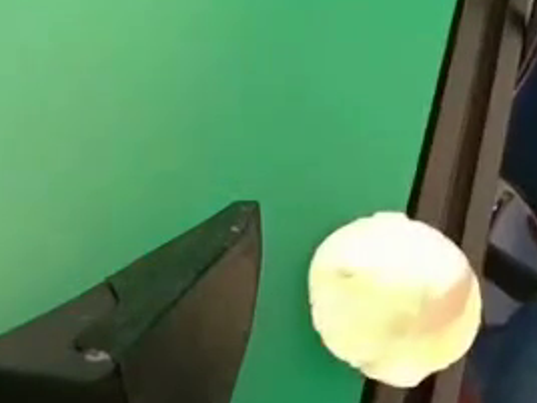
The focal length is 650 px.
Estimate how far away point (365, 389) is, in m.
0.139
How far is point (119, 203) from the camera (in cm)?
12.8
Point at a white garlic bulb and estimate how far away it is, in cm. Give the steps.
Pixel: (397, 307)
Edges: (350, 224), (435, 370)
Size in the image = √((435 - 350)² + (370 - 224)²) = 169 px
Physical size ≈ 3.1 cm
Distance = focal length · physical size / size in the image = 650 · 3.1 / 169 = 11.9 cm
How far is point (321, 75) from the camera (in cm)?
15.1
